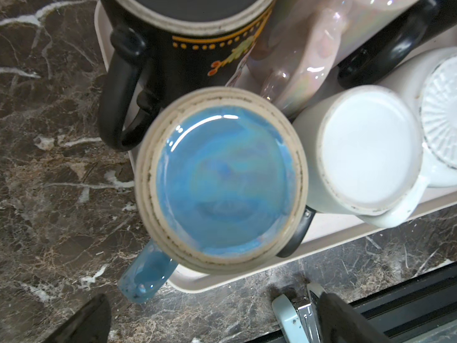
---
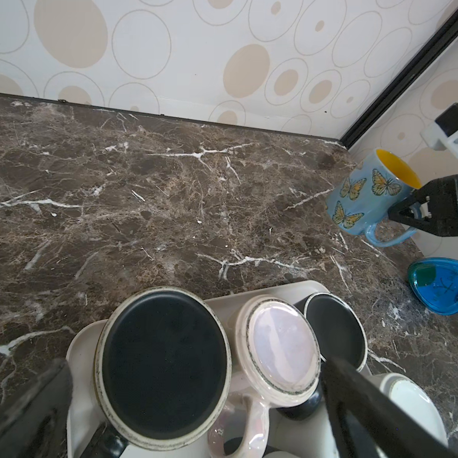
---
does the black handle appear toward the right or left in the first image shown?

Right

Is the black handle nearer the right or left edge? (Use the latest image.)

Left

